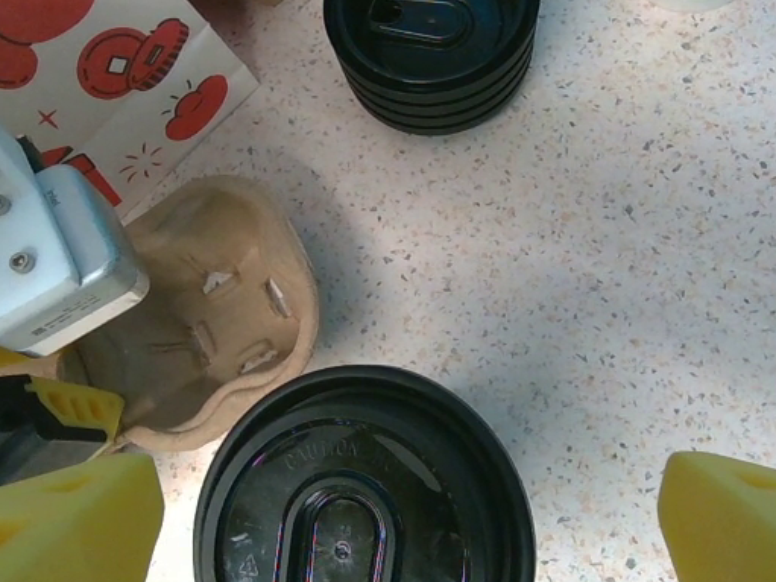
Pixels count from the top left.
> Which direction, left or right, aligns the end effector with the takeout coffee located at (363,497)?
left
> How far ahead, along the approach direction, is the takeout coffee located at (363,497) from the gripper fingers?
around 3.3 centimetres
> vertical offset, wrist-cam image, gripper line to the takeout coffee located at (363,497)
4.0 centimetres down
